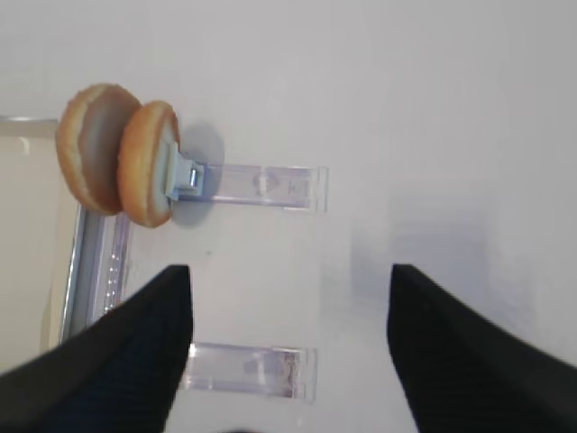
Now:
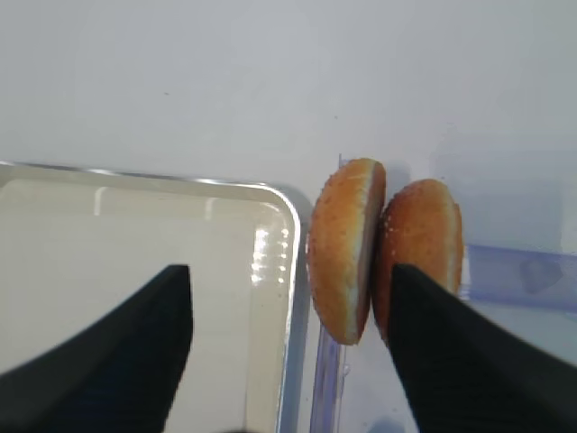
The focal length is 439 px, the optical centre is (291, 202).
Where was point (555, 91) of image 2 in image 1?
[276, 63]
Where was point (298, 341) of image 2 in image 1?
[93, 247]
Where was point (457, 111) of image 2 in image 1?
[213, 76]
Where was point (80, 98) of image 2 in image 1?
out of view
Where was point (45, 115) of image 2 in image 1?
out of view
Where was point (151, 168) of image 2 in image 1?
out of view
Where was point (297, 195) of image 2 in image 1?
hidden
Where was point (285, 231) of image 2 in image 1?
hidden
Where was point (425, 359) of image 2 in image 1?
on the gripper
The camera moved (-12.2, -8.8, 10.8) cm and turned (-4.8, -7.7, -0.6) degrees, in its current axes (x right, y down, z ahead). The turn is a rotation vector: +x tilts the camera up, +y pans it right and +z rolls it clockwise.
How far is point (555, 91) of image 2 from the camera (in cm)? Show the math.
Match in image 1: (276, 63)
Lens distortion: small
Without the rotation = (276, 63) rotated by (4.8, 7.7, 0.6) degrees = (337, 21)
Parallax in x = 337 - 555 = -218 px
Pixels from centre = 337 - 291 = 46 px
Depth = (focal length · move right - pixels from centre · move ahead) / parallax = (439 · (-12.2) - 46 · 10.8) / (-218) = (-5355.8 - 496.8) / (-218) = -5852.6 / (-218) = 26.8 cm
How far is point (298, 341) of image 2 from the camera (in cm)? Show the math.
Match in image 1: (93, 247)
Lens distortion: small
Without the rotation = (93, 247) rotated by (4.8, 7.7, 0.6) degrees = (161, 207)
Parallax in x = 161 - 298 = -137 px
Pixels from centre = 161 - 291 = -130 px
Depth = (focal length · move right - pixels from centre · move ahead) / parallax = (439 · (-12.2) - (-130) · 10.8) / (-137) = (-5355.8 - (-1404)) / (-137) = -3951.8 / (-137) = 28.8 cm
